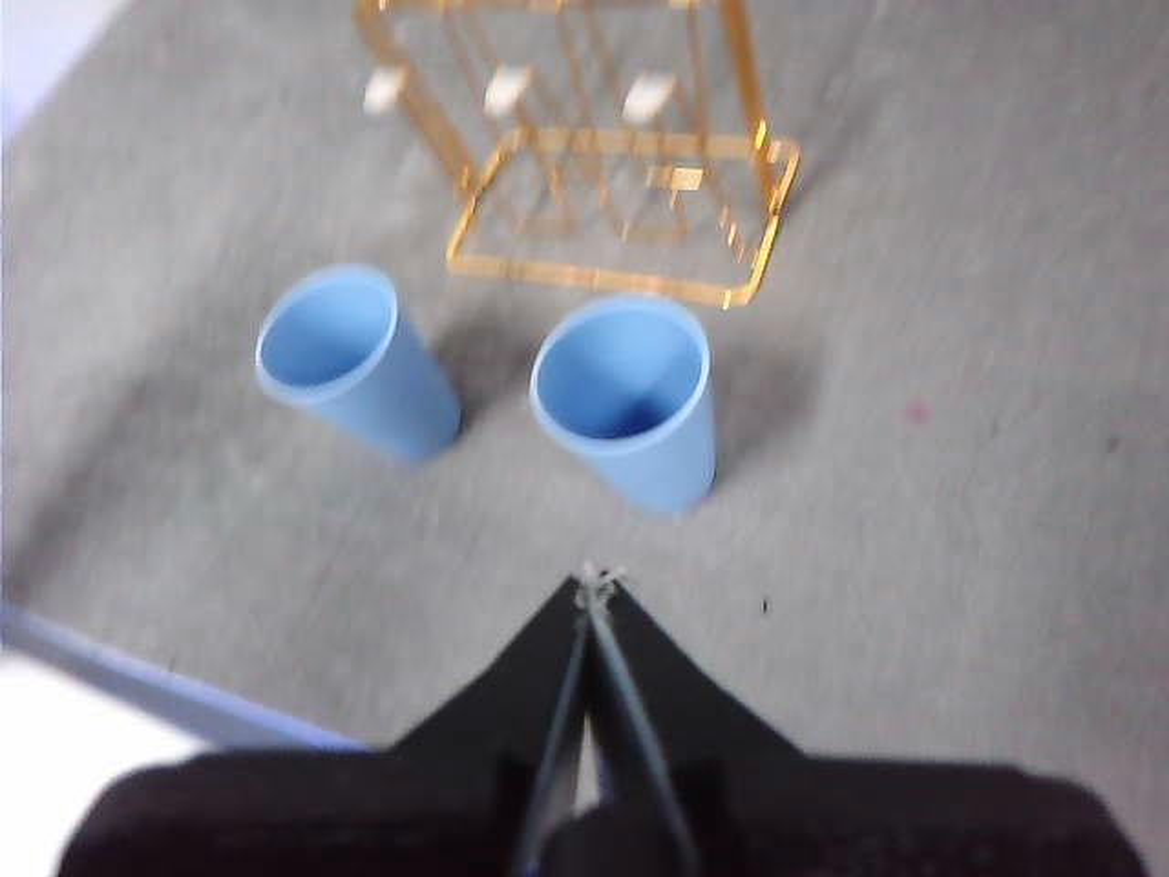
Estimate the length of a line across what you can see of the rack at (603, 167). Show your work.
Real size ~ 24.2 cm
Edge pixels: (430, 154), (800, 154)
Size in the image = 800 - 430 = 370 px
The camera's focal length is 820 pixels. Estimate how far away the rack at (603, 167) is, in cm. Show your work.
Distance = focal length * real size / size in the image = 820 * 24.2 / 370 = 53.6 cm
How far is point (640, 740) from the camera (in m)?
0.09
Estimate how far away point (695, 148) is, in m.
0.57
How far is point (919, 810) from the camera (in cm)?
5.5
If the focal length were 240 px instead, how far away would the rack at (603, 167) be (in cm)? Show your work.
Distance = focal length * real size / size in the image = 240 * 24.2 / 370 = 15.7 cm
